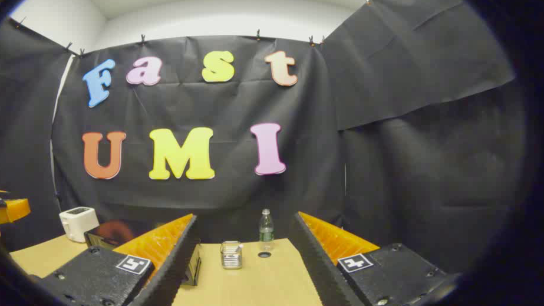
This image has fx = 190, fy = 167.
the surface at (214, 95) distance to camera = 101.3 centimeters
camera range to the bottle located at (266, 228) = 76.3 centimeters
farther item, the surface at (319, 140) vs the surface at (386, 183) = the surface at (319, 140)
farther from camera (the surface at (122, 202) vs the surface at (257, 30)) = the surface at (257, 30)
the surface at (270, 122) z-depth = 105.2 centimeters
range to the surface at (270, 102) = 108.2 centimeters
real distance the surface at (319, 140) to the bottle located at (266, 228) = 61.8 centimeters
